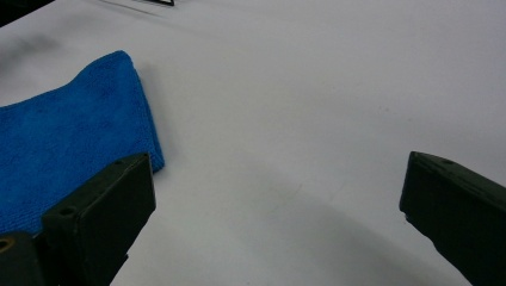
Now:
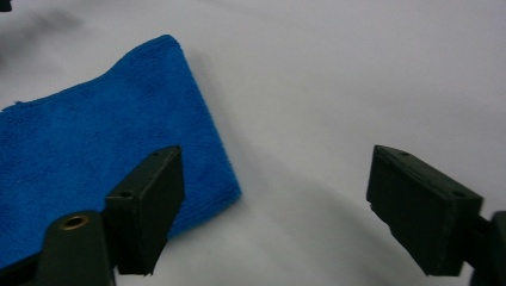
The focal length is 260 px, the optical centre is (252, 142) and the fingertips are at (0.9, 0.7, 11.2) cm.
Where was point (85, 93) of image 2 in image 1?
[52, 98]
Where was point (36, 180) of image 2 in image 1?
[6, 164]
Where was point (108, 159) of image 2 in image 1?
[65, 145]
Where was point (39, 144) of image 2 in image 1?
[11, 139]
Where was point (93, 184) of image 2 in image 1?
[51, 162]
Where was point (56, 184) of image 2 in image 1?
[22, 166]
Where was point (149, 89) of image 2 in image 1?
[104, 93]
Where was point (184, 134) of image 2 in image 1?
[124, 122]
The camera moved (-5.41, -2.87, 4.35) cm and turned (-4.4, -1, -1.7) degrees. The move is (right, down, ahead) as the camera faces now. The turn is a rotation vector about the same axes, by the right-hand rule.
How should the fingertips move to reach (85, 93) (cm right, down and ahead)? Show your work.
Same point in image 1: (52, 98)
Lens distortion: small
With the camera's turn undone = (52, 98) rotated by (4.4, 1, 1.7) degrees = (58, 72)
Parallax in x = 58 - 85 = -27 px
Pixels from centre = 58 - 252 = -194 px
Depth = (focal length · move right - pixels from centre · move ahead) / parallax = (260 · (-5.41) - (-194) · 4.35) / (-27) = (-1406.6 - (-843.9)) / (-27) = -562.7 / (-27) = 20.8 cm
Right of the camera = (x - centre x) · depth / focal length = (85 - 252) · 20.8 / 260 = -13.4 cm
Down from the camera = (y - centre y) · depth / focal length = (93 - 142) · 20.8 / 260 = -3.9 cm
From the fingertips = (right, down, depth) - fingertips = (-13.4, -3.9, 20.8) - (0.9, 0.7, 11.2) = (-14.3, -4.6, 9.6) cm
Between the fingers? no
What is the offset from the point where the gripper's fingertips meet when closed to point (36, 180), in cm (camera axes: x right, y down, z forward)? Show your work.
Same point in image 1: (6, 164)
Lens distortion: small
With the camera's turn undone = (6, 164) rotated by (4.4, 1, 1.7) degrees = (15, 137)
Parallax in y = 137 - 180 = -43 px
Pixels from centre = 137 - 142 = -5 px
Depth = (focal length · move down - pixels from centre · move ahead) / parallax = (260 · (-2.87) - (-5) · 4.35) / (-43) = (-746.2 - (-21.75)) / (-43) = -724.45 / (-43) = 16.8 cm
Right of the camera = (x - centre x) · depth / focal length = (36 - 252) · 16.8 / 260 = -14.0 cm
Down from the camera = (y - centre y) · depth / focal length = (180 - 142) · 16.8 / 260 = 2.5 cm
From the fingertips = (right, down, depth) - fingertips = (-14.0, 2.5, 16.8) - (0.9, 0.7, 11.2) = (-14.9, 1.8, 5.6) cm
Between the fingers? no
